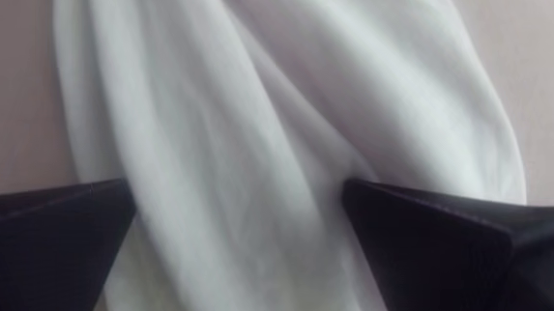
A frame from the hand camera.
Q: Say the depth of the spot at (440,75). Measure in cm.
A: 9.5cm
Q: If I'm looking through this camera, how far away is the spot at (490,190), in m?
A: 0.091m
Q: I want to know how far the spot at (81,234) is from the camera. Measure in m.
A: 0.069m
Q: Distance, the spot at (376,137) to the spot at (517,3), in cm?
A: 9.5cm
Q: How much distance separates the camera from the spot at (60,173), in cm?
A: 12.1cm
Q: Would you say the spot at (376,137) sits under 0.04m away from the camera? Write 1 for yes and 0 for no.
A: 0
